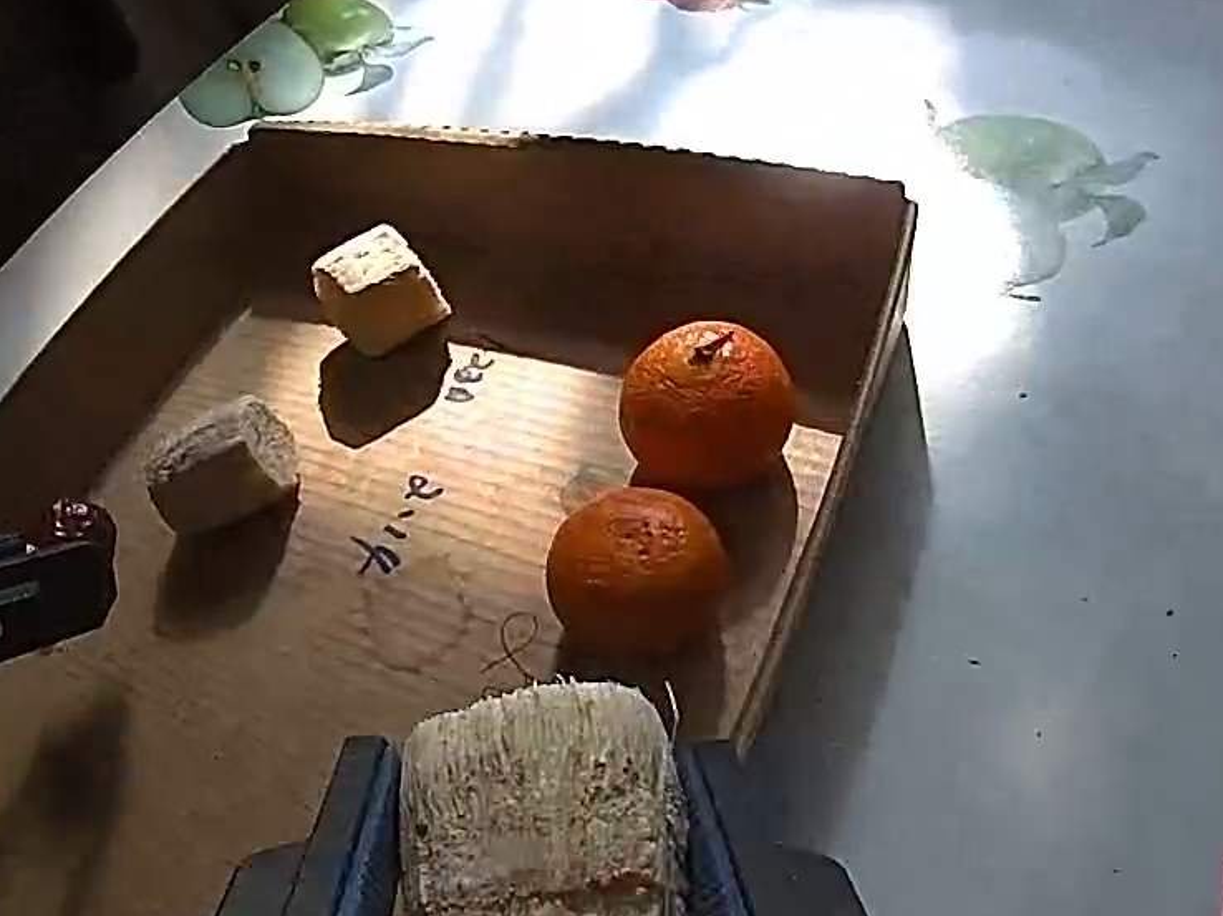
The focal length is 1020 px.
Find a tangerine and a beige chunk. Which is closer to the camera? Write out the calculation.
Tangerine: pixel (705, 400), depth ≈ 19.4 cm
Beige chunk: pixel (373, 287), depth ≈ 24.4 cm
Depths: 19.4 < 24.4
Answer: tangerine
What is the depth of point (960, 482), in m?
0.199
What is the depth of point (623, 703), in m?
0.110
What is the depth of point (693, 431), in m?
0.197
